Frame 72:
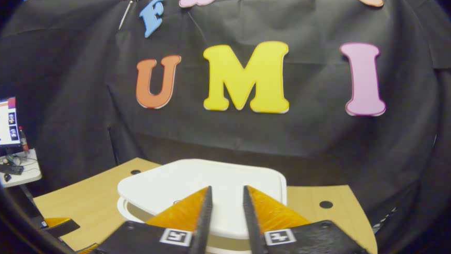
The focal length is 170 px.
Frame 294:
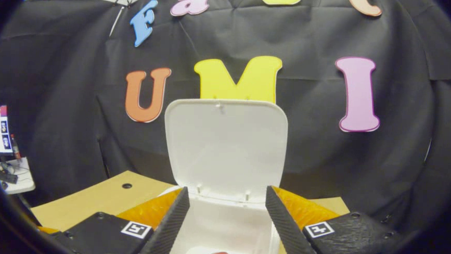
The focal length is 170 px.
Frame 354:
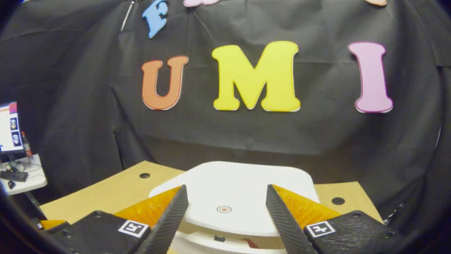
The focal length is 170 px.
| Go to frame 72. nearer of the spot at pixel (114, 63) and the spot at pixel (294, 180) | The spot at pixel (294, 180) |
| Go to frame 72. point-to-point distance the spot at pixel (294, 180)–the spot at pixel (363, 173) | 319 millimetres |
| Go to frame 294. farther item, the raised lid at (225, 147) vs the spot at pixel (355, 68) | The spot at pixel (355, 68) |
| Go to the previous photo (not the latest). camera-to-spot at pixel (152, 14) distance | 717 millimetres |
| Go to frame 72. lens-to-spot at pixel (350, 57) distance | 416 millimetres |
